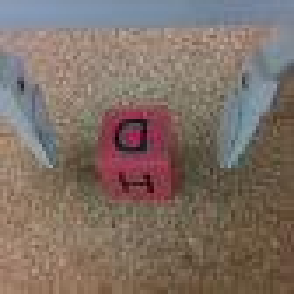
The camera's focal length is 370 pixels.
<question>Can the hand, opened 0.06m, get around the pink block?
A) No
B) Yes</question>
<answer>B</answer>
